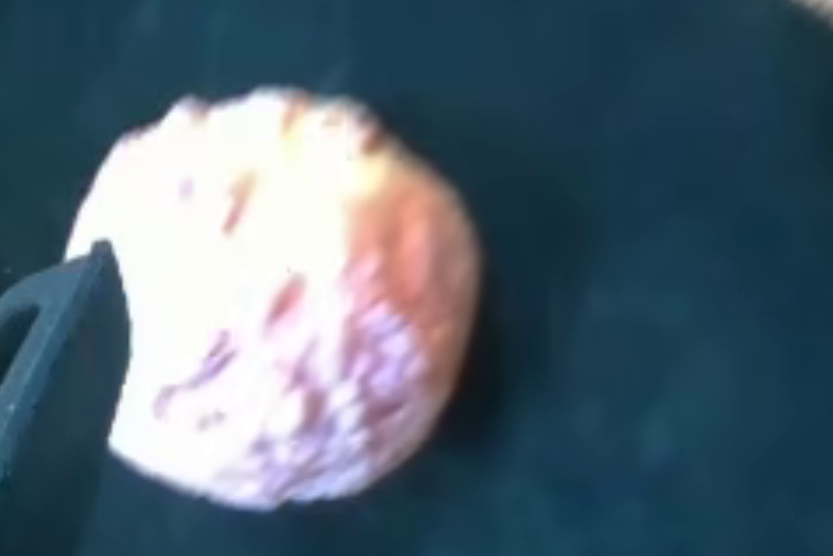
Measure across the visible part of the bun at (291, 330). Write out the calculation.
True size: about 7.2 cm
Endpoints: (240, 99), (329, 498)
Apparent size = sqrt((329 - 240)^2 + (498 - 99)^2) = 409 px
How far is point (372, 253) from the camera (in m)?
0.187
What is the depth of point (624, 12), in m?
0.219
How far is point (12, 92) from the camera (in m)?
0.243
